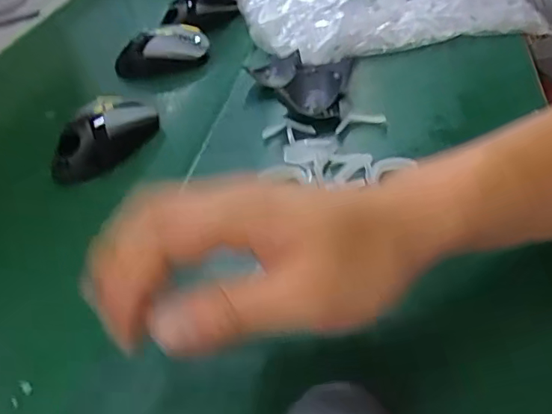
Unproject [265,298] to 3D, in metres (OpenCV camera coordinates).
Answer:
(-0.004, 0.039, 0.228)

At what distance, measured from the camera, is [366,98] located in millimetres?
545

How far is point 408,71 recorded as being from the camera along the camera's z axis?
1.858 ft

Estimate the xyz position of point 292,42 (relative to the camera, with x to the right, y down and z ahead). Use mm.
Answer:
(18, -174, 559)

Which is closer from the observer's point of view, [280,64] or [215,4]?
[280,64]

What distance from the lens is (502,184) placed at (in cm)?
26.9

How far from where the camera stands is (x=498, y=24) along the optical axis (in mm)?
574

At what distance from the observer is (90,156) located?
471 mm

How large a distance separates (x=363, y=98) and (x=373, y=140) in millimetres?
107

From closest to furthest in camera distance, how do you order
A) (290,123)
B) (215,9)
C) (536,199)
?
(536,199)
(290,123)
(215,9)

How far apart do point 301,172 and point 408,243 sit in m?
0.202

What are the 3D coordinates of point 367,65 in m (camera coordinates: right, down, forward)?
(0.098, -0.151, 0.565)

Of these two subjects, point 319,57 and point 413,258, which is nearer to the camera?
point 413,258

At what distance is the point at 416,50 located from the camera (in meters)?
0.575

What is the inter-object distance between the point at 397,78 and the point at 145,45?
28.7 cm

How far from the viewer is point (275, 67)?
0.554m

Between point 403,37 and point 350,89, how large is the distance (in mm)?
88

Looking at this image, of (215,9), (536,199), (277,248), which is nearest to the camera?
(277,248)

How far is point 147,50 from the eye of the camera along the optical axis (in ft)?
1.995

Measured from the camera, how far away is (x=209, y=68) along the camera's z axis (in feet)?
1.997

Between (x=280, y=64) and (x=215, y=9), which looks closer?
(x=280, y=64)

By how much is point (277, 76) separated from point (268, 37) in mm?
68

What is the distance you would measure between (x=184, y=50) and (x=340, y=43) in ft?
0.601
